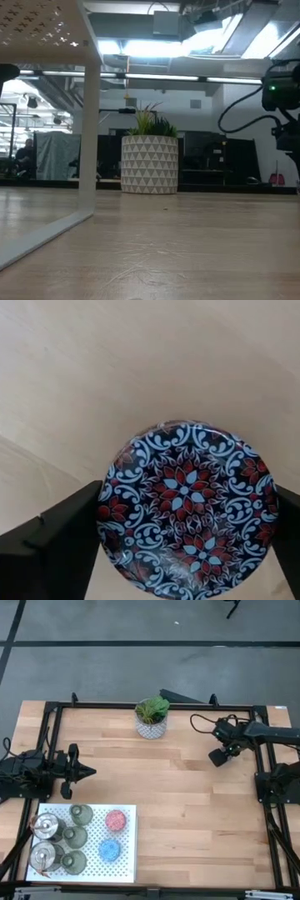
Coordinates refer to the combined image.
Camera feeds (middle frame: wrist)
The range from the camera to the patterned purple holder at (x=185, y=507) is 8.7 cm.
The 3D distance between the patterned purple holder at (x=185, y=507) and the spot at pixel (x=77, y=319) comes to 8.0 cm.
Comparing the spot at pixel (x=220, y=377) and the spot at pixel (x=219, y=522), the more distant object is the spot at pixel (x=220, y=377).
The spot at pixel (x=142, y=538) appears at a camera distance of 8.9 cm.
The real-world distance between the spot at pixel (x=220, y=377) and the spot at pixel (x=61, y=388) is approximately 6.4 cm.
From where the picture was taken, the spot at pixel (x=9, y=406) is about 10.9 cm away.
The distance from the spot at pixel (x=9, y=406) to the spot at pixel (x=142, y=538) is 7.3 cm.
